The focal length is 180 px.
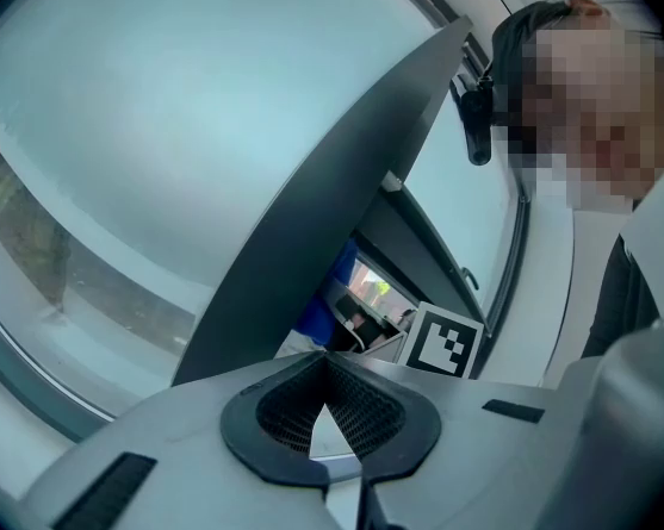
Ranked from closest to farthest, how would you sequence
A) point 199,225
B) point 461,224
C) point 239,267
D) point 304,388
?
1. point 304,388
2. point 239,267
3. point 199,225
4. point 461,224

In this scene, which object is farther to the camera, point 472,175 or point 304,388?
point 472,175

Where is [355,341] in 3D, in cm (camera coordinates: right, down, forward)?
(2.7, 8.3, 18.9)

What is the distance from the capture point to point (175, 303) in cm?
20.8

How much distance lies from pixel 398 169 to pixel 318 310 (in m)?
0.22

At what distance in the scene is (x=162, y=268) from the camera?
0.19 meters

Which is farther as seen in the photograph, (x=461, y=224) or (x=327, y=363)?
(x=461, y=224)

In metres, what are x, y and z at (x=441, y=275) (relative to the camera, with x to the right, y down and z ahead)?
(0.230, 0.023, 0.351)

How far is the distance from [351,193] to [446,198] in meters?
0.36

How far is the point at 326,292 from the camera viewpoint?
0.696ft

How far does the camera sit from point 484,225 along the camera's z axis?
1.804 feet

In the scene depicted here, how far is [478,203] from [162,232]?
800 millimetres

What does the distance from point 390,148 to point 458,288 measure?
1.217 ft

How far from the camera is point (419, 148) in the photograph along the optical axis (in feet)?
0.80

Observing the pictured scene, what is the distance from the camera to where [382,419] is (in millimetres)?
62

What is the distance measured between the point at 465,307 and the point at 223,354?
22.62 inches

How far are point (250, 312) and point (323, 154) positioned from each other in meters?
0.16

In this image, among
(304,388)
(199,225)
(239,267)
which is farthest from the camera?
(199,225)

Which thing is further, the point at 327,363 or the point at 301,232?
the point at 301,232

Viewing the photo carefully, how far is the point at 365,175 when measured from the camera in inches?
6.89

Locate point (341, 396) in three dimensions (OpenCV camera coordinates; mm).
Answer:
(6, 73, 87)

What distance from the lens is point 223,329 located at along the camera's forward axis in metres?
0.14

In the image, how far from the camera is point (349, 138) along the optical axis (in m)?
0.16
